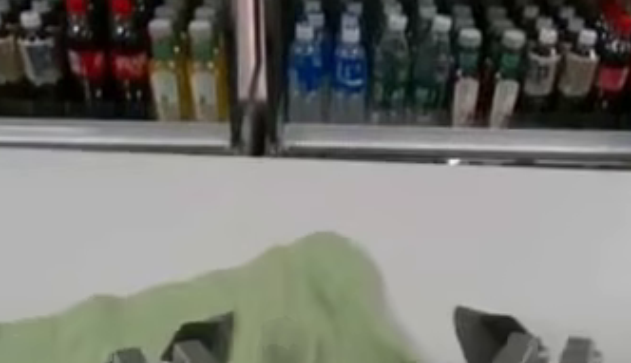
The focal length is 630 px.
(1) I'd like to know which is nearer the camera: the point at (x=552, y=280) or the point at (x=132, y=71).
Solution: point at (x=552, y=280)
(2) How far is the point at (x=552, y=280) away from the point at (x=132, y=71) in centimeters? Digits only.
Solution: 102.0
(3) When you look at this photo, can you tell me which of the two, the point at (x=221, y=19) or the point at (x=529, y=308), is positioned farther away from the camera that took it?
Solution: point at (x=221, y=19)
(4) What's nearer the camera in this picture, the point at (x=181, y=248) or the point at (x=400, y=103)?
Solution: point at (x=181, y=248)
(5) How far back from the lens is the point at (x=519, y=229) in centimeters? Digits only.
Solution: 31.0
